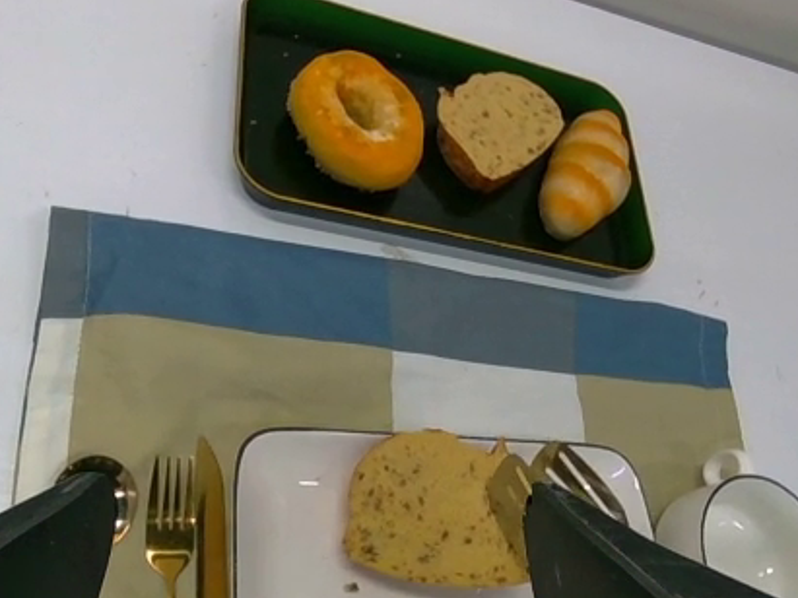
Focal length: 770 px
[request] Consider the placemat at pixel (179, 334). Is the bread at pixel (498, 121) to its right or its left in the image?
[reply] right
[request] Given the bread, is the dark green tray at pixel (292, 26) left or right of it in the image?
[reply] left
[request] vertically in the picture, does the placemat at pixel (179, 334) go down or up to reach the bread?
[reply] up
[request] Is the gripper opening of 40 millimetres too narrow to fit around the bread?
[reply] Yes
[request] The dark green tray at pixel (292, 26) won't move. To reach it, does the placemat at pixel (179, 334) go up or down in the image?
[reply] up
